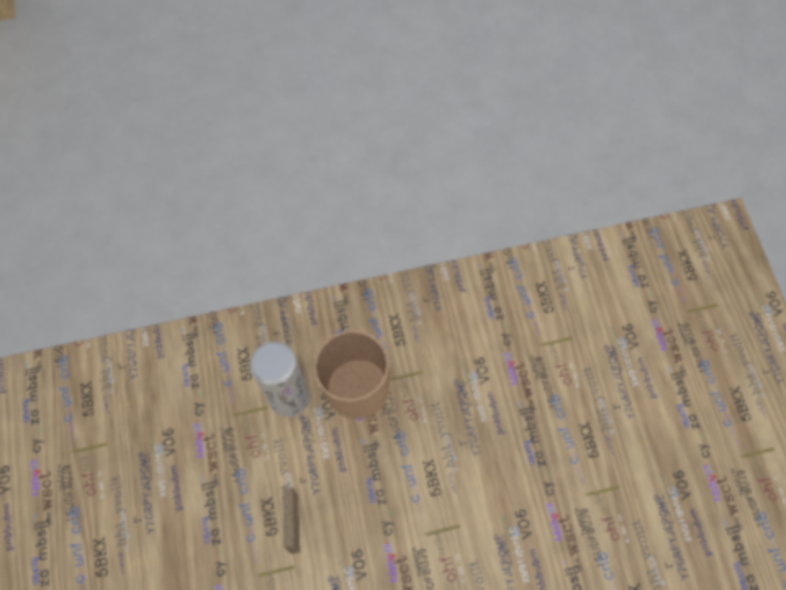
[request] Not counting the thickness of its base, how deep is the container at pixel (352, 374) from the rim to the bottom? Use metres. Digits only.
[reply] 0.084
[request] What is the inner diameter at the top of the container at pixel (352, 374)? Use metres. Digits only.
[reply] 0.085
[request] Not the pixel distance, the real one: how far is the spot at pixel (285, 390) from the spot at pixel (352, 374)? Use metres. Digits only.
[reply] 0.129
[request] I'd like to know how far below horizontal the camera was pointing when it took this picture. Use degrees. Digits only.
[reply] 65
